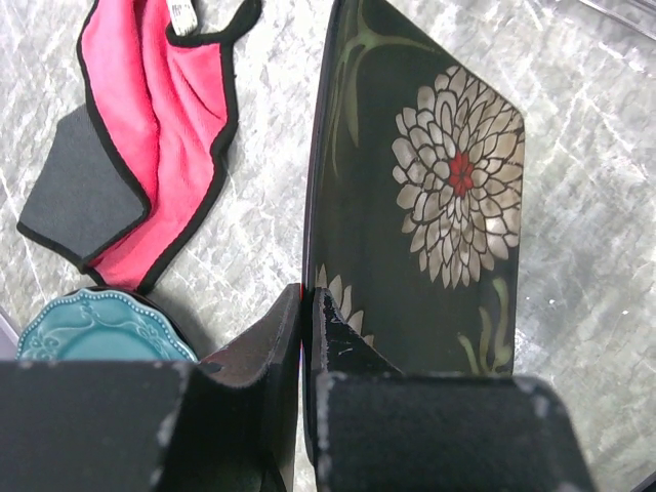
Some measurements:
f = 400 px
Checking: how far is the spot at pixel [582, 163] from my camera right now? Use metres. ~0.269 m
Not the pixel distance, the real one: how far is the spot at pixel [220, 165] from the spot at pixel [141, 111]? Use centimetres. ~8.7 cm
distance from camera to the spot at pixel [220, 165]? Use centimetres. ~33.1 cm
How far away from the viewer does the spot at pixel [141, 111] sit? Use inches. ~13.4 in
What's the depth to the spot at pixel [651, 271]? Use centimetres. ~25.9 cm
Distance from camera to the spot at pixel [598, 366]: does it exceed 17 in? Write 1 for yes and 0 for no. 0
